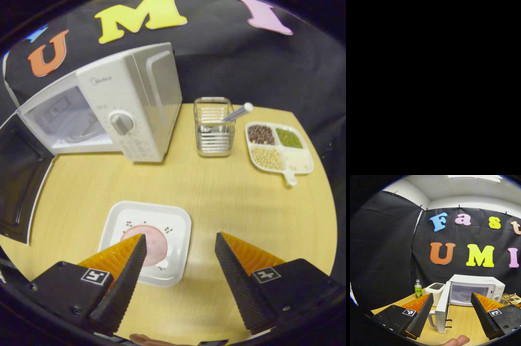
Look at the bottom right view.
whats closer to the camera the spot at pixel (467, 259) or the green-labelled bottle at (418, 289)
the green-labelled bottle at (418, 289)

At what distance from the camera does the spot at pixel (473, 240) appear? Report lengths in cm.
around 78.8 cm

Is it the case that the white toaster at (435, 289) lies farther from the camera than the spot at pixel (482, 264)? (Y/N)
N

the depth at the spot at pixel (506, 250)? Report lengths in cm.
around 60.0 cm

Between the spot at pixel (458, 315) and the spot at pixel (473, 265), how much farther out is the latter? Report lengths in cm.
around 40.4 cm

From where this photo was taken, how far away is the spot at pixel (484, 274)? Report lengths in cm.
around 70.0 cm

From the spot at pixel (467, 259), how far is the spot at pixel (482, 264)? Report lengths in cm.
around 19.2 cm

